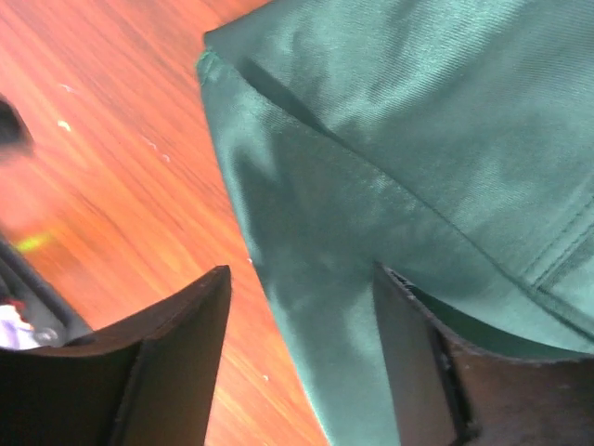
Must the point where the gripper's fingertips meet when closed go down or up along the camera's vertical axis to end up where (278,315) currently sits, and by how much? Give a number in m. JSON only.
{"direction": "down", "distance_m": 0.026}

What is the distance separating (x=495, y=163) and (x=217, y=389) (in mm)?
250

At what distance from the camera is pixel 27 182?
11.22 inches

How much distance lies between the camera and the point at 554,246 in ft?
0.40

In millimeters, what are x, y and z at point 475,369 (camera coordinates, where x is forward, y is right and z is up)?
(62, 29, -24)

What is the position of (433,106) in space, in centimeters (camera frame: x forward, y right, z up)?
(11.9, 4.2, 4.0)

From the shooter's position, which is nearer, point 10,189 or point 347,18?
point 347,18

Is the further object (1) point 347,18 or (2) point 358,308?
(2) point 358,308

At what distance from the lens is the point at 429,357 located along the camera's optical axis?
0.08m

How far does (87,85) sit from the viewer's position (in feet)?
0.66

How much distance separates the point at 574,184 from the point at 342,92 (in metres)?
0.08

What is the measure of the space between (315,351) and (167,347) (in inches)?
4.51

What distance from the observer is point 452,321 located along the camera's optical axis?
8.8 centimetres

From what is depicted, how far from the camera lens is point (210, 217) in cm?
19.8

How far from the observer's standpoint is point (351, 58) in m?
0.13

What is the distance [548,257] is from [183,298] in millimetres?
121

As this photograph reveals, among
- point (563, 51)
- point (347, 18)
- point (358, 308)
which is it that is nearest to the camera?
point (563, 51)

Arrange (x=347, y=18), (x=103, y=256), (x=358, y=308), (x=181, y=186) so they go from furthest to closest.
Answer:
(x=103, y=256) > (x=181, y=186) > (x=358, y=308) > (x=347, y=18)

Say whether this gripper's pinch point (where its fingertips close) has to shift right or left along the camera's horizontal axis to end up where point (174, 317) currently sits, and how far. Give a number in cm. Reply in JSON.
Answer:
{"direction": "left", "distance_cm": 3.1}

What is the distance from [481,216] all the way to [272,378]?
0.556 feet

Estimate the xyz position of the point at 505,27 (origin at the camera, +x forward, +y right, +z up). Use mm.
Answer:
(101, 56, 56)

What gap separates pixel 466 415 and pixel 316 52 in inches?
4.67

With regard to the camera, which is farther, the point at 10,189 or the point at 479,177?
the point at 10,189

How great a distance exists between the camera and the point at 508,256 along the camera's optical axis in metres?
0.13

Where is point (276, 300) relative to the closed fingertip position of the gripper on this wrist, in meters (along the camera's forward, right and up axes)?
(0.033, -0.013, -0.018)

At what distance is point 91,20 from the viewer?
0.18 metres

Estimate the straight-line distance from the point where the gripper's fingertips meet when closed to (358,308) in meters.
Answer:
0.04
